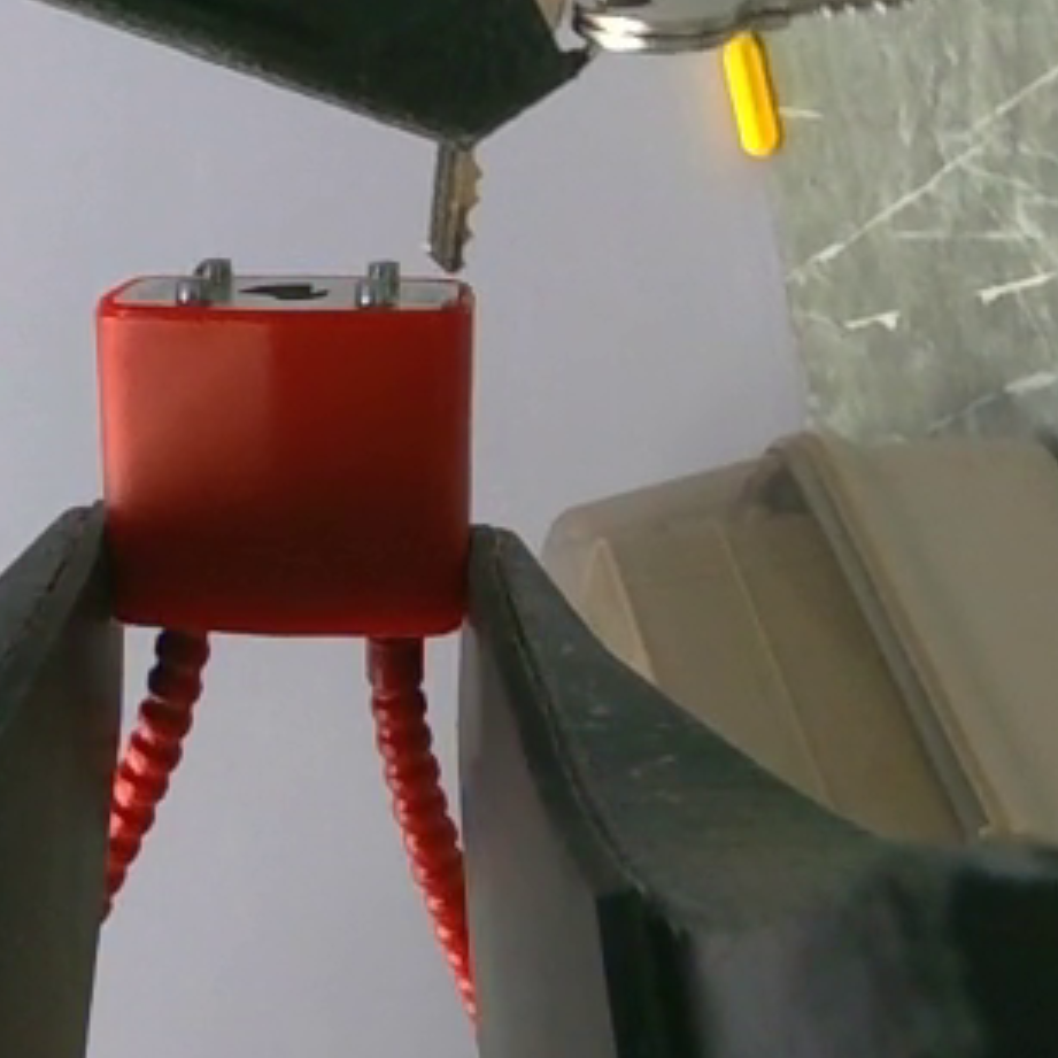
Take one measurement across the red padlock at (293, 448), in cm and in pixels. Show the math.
Real size ≈ 3.2 cm
Opposite edges: (105, 448), (466, 448)
Size in the image = 466 - 105 = 361 px
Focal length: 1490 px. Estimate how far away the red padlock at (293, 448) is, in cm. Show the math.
Depth = focal length · real size / size in the image = 1490 · 3.2 / 361 = 13.2 cm
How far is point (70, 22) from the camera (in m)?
0.70
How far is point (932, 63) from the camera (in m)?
0.64
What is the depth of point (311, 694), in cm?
71.5
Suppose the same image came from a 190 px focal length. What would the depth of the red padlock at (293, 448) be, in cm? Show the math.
Depth = focal length · real size / size in the image = 190 · 3.2 / 361 = 1.7 cm
